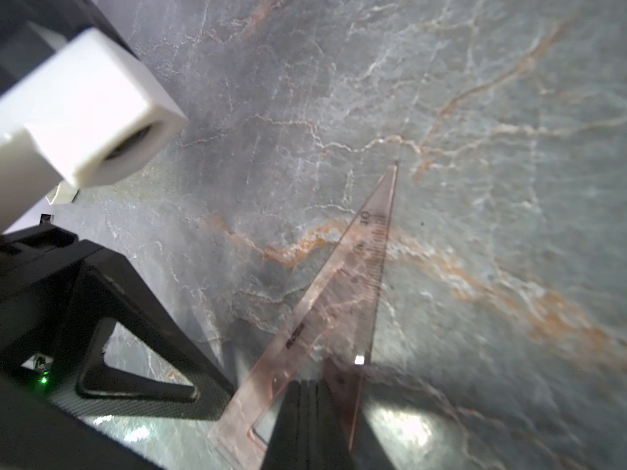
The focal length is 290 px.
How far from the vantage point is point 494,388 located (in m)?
0.072

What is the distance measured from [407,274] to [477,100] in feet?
0.156

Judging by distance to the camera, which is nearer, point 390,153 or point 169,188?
point 390,153

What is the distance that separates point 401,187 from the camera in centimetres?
9.1

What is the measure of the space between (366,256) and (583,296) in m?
0.052

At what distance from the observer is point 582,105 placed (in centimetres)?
6.7

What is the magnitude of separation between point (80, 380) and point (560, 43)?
18.1 centimetres

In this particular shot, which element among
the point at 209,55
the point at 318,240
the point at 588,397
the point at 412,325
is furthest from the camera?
the point at 209,55

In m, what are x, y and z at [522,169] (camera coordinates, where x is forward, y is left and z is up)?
(0.073, -0.050, 0.015)

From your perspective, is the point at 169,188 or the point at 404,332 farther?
the point at 169,188

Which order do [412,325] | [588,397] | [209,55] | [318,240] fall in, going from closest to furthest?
[588,397] < [412,325] < [318,240] < [209,55]

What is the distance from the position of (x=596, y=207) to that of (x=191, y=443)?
181 millimetres

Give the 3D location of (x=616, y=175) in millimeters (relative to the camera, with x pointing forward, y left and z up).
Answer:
(63, -62, 11)

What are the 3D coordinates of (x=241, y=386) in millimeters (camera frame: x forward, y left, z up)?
(129, 32, -62)

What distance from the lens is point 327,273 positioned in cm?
10.5

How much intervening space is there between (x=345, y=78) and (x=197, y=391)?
12.8 cm

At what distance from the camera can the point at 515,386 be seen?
0.070 m

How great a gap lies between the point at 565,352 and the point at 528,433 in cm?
1.9

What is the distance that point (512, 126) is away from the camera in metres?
0.075

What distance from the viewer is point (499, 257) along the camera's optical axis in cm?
7.4

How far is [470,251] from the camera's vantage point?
7.8 cm

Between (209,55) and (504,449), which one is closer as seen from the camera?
(504,449)

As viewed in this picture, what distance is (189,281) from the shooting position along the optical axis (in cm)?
16.4
